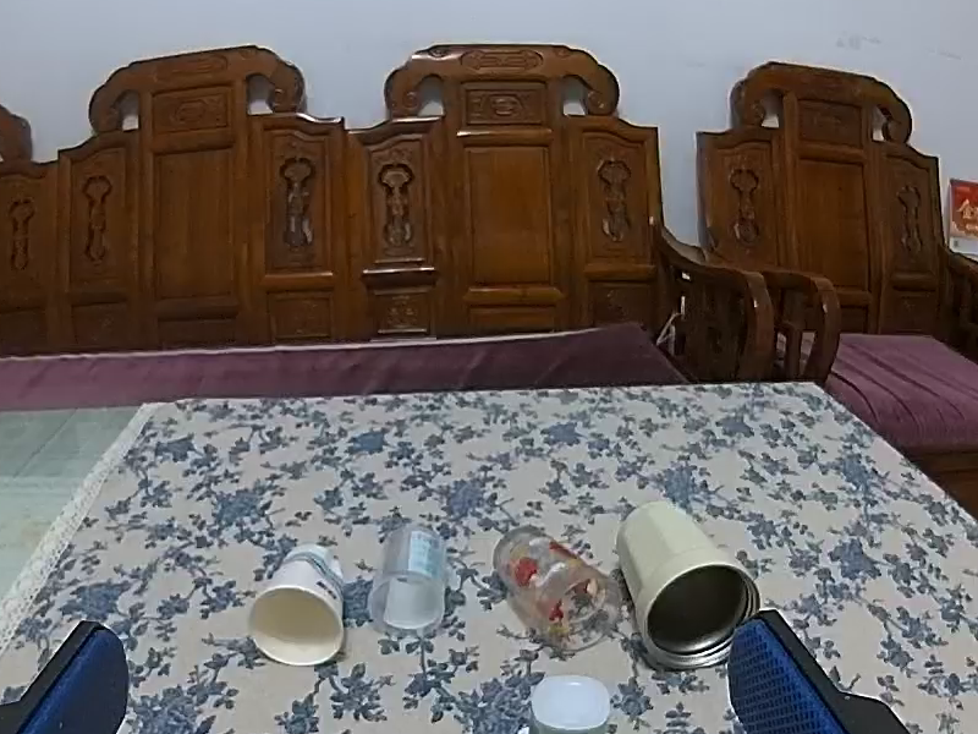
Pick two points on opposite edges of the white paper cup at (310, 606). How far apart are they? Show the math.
True span ≈ 6.8 cm
Endpoints: (252, 606), (344, 606)
Apparent span = 344 - 252 = 92 px
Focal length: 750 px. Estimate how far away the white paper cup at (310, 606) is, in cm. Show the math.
Distance from the camera = focal length × true span / apparent span = 750 × 6.8 / 92 = 55.4 cm
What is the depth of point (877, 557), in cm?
62.4
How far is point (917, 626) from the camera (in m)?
0.525
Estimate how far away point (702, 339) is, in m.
1.334
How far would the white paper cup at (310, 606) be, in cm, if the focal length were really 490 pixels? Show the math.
Distance from the camera = focal length × true span / apparent span = 490 × 6.8 / 92 = 36.2 cm
